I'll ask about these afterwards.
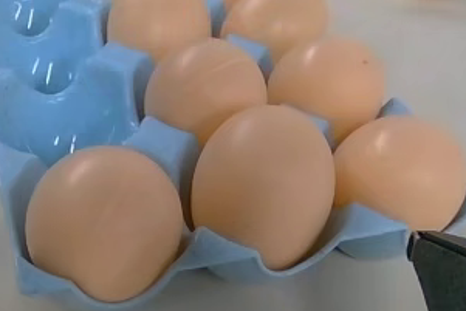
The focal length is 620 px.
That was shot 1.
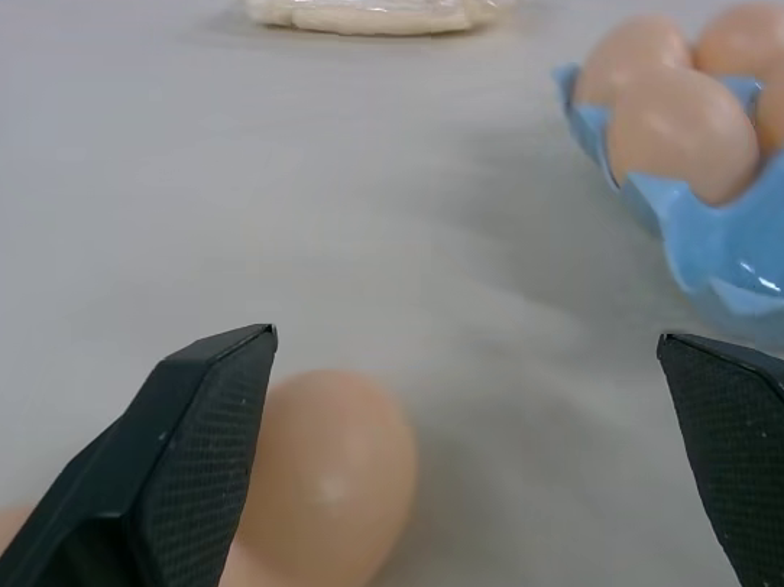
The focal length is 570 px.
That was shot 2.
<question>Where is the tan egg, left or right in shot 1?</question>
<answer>left</answer>
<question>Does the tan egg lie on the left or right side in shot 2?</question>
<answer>right</answer>
